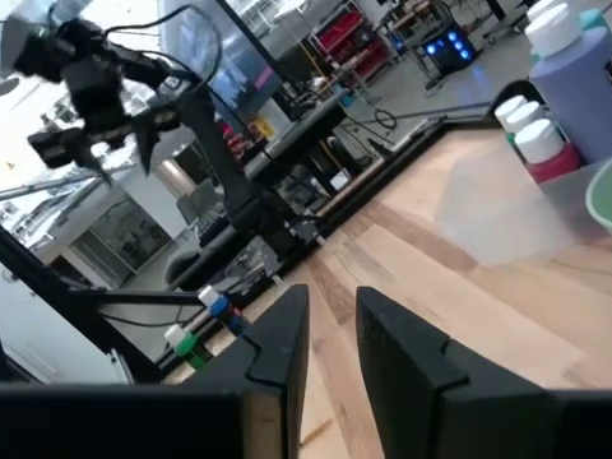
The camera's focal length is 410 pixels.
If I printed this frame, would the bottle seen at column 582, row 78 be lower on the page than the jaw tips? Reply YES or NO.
NO
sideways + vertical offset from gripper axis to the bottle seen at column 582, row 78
right by 0.185 m and up by 0.057 m
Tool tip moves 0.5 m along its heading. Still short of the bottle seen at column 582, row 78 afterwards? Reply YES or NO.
NO
